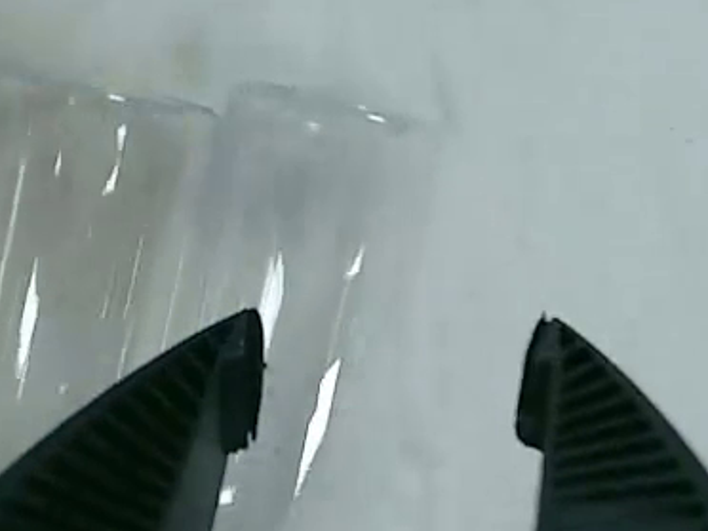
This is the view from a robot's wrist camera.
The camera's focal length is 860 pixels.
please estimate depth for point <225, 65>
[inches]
6.8

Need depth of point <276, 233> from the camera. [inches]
7.0

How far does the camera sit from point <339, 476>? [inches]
7.4

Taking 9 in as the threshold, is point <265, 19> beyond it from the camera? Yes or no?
No

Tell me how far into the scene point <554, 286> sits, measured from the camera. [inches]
7.5

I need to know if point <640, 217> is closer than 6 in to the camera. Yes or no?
No

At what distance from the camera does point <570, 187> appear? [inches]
7.4

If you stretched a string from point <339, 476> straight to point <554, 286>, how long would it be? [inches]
2.4

